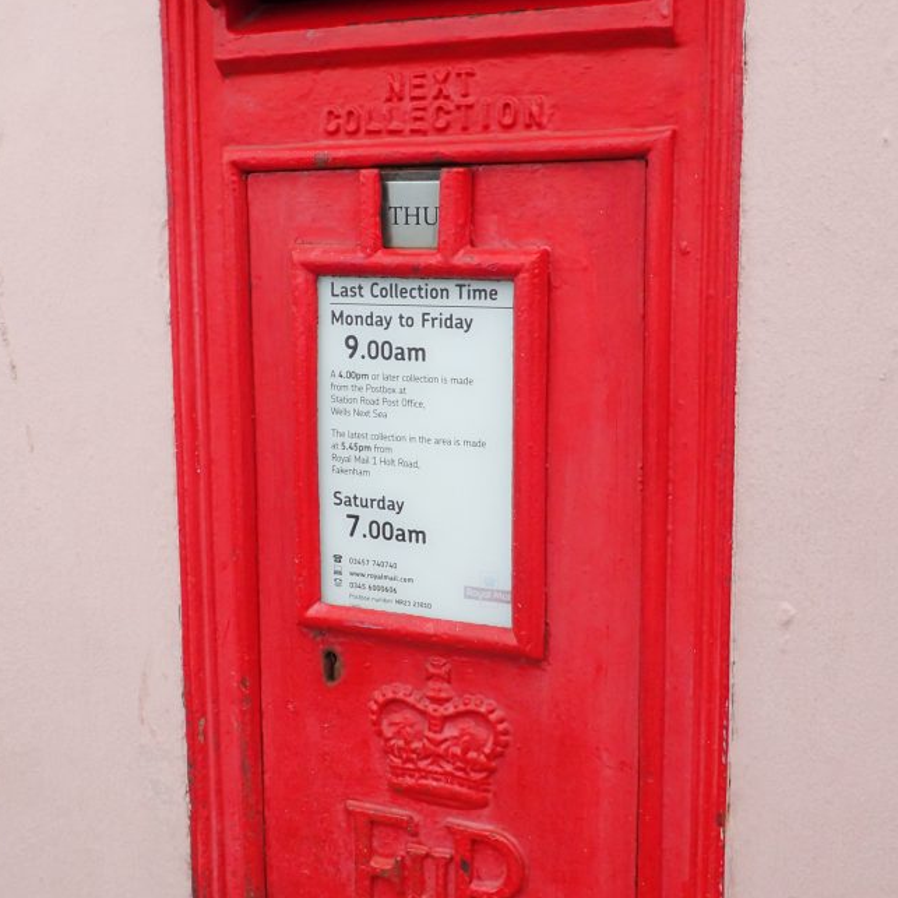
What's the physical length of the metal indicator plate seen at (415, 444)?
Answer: About 6.7 inches
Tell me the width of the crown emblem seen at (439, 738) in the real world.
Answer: About 3.0 inches
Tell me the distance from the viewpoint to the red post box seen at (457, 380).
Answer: About 30.6 inches
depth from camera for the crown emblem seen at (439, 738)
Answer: About 31.7 inches
